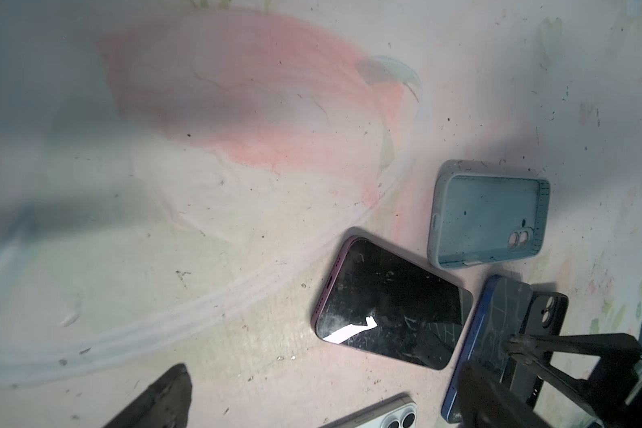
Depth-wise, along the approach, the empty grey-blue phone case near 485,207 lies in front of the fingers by 158mm.
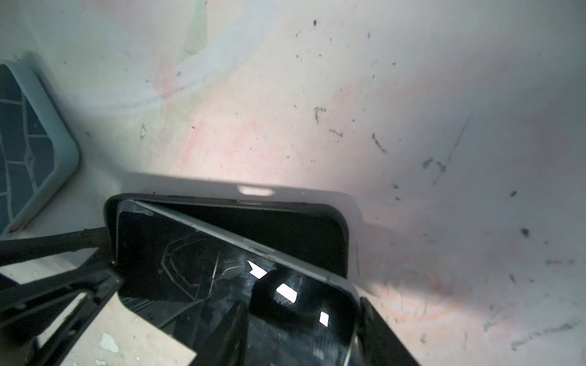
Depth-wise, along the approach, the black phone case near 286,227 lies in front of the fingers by 25mm.
